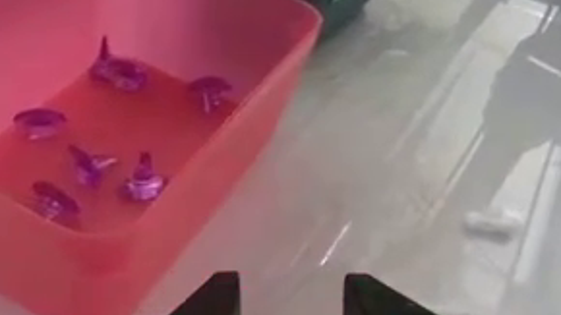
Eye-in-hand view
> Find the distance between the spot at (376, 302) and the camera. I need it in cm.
9.2 cm
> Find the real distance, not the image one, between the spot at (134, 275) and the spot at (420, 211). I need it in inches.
6.2 in
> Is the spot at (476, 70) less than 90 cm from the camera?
yes
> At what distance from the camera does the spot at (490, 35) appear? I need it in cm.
47.4 cm
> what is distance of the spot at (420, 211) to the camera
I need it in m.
0.314 m
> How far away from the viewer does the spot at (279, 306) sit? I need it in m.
0.252 m
